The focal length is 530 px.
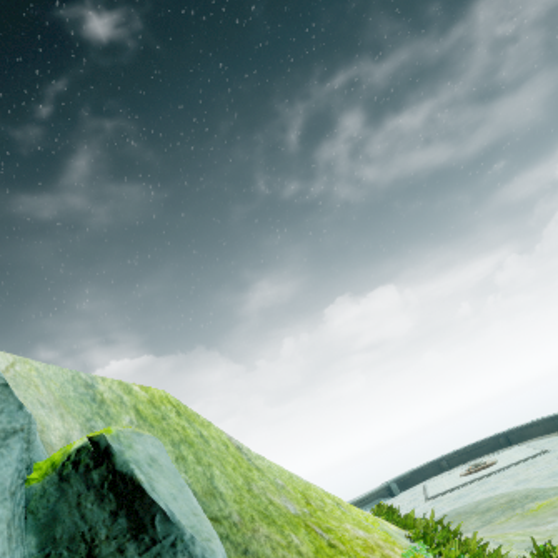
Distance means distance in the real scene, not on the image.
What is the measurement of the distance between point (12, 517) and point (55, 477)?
14.1 inches

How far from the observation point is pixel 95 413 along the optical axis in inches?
227

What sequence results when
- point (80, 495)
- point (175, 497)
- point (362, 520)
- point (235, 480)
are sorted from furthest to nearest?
point (362, 520) > point (235, 480) > point (175, 497) > point (80, 495)

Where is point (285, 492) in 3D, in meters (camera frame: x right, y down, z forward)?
(0.09, 2.59, 6.10)

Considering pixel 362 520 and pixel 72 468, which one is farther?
pixel 362 520

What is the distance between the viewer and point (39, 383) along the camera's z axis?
575 cm

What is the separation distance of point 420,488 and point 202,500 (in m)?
25.4

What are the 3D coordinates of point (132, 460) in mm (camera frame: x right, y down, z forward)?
(-964, 1222, 3412)

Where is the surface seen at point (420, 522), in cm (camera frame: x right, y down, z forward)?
(195, 336, 685)

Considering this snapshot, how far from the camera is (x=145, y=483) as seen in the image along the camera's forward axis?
10.9 ft

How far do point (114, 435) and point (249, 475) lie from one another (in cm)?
297

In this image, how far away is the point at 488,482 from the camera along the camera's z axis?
20820 mm

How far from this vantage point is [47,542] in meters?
3.02

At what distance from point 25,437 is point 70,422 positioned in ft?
7.55

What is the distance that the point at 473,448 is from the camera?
30.1 m

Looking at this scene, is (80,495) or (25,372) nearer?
(80,495)

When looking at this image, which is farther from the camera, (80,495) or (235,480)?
(235,480)

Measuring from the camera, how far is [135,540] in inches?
122

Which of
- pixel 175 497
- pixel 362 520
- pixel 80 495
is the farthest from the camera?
pixel 362 520

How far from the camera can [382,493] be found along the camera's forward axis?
2856cm

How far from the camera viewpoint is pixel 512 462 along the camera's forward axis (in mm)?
22673

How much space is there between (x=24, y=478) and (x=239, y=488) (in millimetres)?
2933

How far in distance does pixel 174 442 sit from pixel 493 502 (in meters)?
12.0
